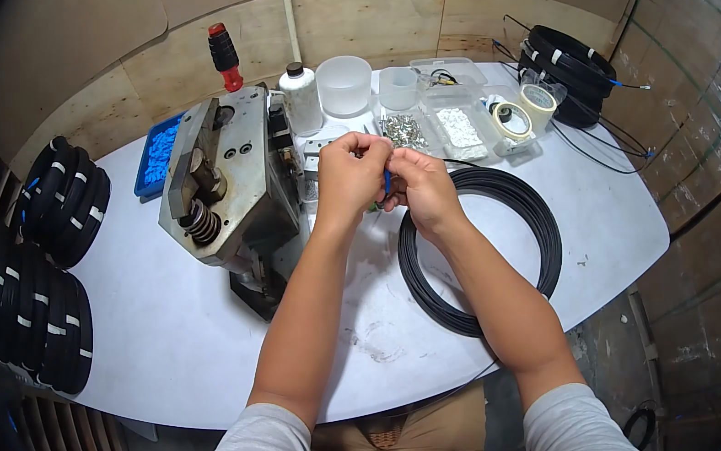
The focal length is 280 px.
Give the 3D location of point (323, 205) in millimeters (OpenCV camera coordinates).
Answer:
(-40, -20, 296)

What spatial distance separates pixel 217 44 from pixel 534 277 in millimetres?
604

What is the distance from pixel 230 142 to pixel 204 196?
0.290 ft

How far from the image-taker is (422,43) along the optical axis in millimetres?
759

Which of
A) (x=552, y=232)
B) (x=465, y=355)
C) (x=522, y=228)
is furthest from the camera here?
(x=522, y=228)

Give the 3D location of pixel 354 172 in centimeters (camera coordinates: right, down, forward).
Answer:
(-0.6, -5.5, 28.8)

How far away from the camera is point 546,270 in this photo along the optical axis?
0.40 meters

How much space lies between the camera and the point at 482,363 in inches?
14.08

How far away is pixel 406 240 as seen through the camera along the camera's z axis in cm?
42.3

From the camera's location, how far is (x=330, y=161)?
0.983 ft

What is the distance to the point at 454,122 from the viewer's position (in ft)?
1.86

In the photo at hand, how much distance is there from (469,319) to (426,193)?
8.01 inches

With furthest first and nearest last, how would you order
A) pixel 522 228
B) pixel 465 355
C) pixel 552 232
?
pixel 522 228, pixel 552 232, pixel 465 355

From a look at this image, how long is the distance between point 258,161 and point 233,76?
16.8 centimetres

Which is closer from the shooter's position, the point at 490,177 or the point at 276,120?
the point at 276,120

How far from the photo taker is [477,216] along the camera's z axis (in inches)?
19.04

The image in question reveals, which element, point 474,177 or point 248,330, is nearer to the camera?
point 248,330

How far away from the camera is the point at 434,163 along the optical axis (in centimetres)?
32.1

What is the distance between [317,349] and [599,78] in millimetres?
807

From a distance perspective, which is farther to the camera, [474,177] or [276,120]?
[474,177]

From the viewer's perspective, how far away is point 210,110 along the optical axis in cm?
27.1

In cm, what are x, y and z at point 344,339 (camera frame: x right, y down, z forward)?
(-2.5, 17.1, 39.6)

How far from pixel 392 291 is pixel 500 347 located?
0.19 m
